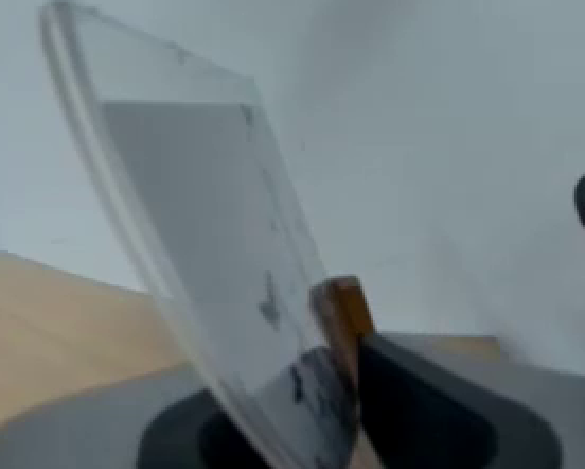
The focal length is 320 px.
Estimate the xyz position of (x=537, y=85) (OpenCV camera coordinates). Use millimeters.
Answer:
(261, -152, 259)

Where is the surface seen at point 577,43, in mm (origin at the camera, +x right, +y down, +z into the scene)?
(308, -197, 227)

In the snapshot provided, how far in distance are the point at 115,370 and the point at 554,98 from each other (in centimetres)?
57.5

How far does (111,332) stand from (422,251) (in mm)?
411

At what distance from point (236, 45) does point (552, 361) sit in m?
0.59

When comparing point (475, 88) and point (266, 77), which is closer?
point (475, 88)

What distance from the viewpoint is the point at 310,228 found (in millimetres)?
385

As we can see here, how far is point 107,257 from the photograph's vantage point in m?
0.51

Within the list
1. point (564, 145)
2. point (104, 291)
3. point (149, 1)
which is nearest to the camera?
point (564, 145)

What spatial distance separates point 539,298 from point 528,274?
0.04 m

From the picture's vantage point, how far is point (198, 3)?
0.33 meters

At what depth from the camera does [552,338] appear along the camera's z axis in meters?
0.35

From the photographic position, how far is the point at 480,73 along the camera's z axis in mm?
274

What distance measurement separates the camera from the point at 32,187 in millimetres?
522

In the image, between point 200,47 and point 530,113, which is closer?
point 530,113

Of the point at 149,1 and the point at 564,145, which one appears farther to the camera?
the point at 149,1

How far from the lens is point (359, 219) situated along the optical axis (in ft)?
1.20

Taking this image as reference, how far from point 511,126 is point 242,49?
31.9 centimetres

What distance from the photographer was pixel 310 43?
1.026 ft

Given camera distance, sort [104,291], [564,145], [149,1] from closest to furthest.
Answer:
[564,145] → [149,1] → [104,291]

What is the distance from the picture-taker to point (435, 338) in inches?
15.14

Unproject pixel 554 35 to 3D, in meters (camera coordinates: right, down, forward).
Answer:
(0.279, -0.205, 0.233)

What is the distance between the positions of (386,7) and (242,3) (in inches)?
6.67
